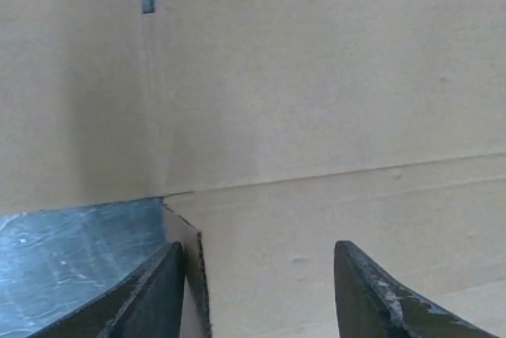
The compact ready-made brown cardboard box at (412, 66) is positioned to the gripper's right.
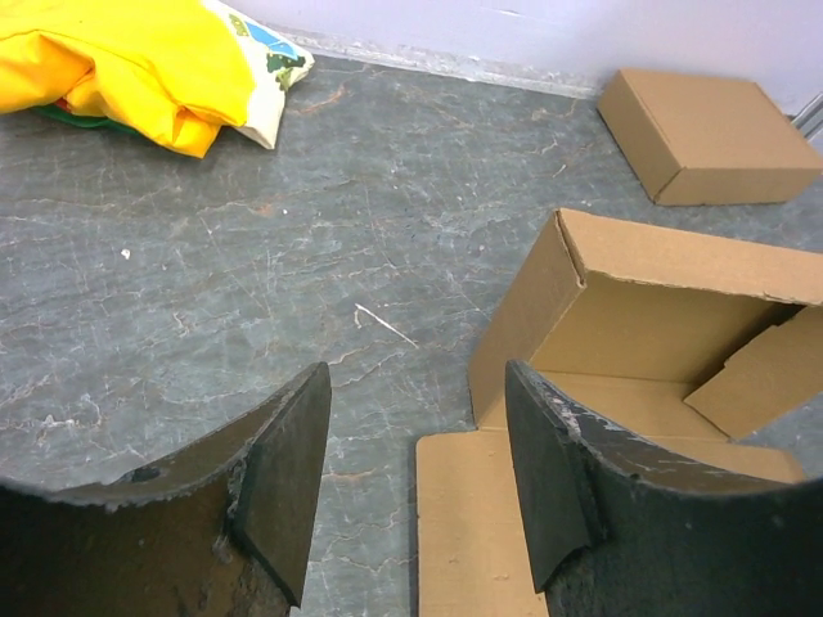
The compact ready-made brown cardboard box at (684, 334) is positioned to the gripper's right.
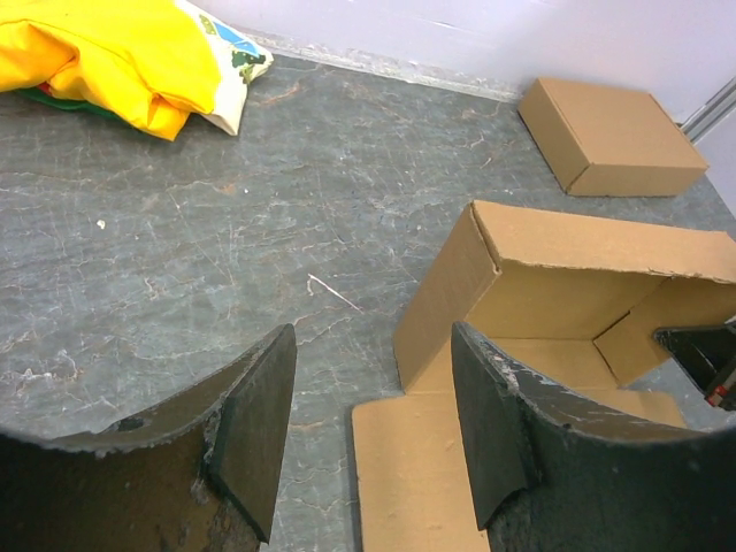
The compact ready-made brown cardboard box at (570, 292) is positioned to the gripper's right.
